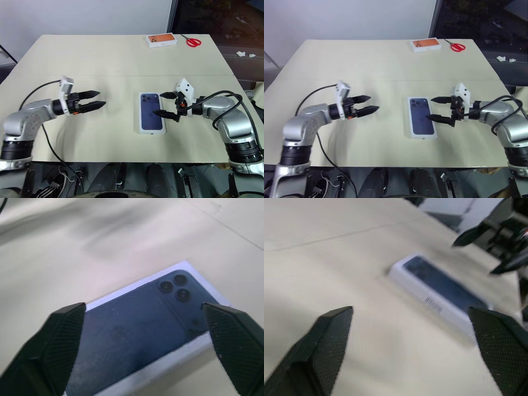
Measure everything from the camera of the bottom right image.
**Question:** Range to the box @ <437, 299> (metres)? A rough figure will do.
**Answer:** 0.23 m

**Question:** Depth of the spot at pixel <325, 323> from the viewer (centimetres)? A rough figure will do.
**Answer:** 7 cm

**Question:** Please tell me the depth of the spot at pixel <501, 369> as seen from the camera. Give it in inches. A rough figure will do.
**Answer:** 3 in

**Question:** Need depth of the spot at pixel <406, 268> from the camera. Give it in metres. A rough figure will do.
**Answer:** 0.26 m

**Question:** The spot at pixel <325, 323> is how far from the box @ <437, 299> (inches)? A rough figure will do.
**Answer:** 7 in

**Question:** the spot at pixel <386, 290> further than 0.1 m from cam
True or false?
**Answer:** true

